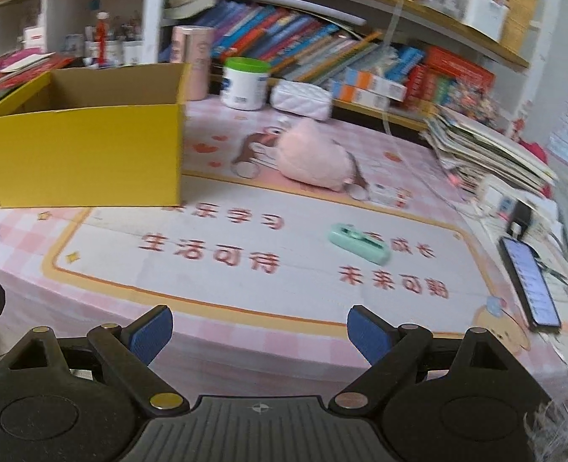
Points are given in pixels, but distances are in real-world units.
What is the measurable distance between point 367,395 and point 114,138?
29.4cm

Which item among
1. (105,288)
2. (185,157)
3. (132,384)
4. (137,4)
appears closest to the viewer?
(132,384)

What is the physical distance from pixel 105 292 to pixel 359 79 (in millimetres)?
674

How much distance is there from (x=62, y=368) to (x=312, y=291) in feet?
0.791

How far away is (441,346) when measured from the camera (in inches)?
3.22

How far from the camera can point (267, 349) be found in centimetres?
22.8

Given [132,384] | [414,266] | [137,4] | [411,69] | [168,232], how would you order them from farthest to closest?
[137,4] > [411,69] > [414,266] > [168,232] > [132,384]

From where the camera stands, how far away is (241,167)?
42.5 centimetres

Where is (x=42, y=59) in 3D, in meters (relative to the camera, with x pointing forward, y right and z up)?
(0.559, -0.632, 0.468)

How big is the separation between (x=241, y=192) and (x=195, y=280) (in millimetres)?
149

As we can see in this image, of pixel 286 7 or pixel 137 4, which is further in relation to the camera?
pixel 137 4

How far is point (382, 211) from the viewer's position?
1.363ft

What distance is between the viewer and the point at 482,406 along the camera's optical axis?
0.049m

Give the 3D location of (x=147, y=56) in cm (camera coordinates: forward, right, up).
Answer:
(60.6, -31.2, 41.4)

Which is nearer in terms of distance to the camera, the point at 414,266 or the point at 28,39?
the point at 414,266

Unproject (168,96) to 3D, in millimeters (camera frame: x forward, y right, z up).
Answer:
(430, -174, 209)

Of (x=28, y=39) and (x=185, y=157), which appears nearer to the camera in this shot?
(x=185, y=157)

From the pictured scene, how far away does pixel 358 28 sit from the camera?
654 millimetres

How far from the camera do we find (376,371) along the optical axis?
0.224 feet

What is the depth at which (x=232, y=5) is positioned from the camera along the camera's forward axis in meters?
0.609

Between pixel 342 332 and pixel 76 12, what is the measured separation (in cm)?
115.0

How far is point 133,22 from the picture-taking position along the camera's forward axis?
71.7cm

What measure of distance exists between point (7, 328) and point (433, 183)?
71.3 cm
